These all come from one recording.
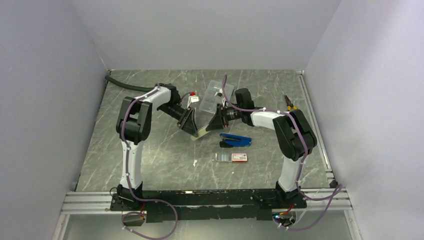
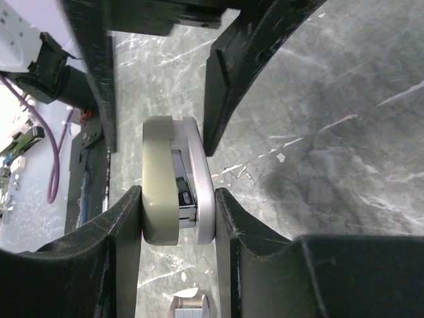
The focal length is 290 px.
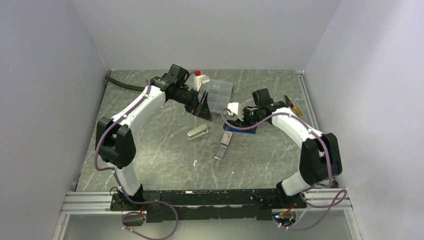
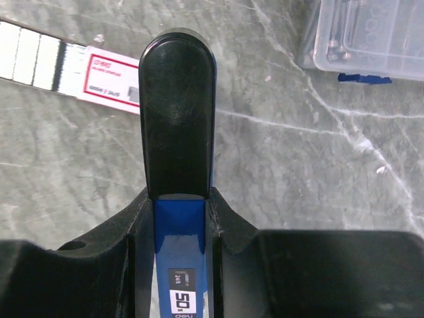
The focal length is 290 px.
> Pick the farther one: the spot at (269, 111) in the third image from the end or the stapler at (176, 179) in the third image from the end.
spot at (269, 111) in the third image from the end
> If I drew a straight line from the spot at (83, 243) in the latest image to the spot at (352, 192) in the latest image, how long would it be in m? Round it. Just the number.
0.26
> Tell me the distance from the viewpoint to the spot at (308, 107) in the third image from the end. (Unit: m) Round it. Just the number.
0.23
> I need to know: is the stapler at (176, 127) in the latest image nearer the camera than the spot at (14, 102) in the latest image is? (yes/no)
Yes
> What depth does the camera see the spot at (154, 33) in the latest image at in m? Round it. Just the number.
0.21
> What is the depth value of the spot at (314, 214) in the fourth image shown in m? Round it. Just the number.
0.27
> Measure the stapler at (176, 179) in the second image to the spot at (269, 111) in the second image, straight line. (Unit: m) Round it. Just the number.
0.14
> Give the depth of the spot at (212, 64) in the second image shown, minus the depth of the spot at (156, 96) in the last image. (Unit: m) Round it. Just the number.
0.10
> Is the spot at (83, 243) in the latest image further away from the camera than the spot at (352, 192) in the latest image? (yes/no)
No
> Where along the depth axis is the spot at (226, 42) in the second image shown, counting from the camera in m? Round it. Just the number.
0.17
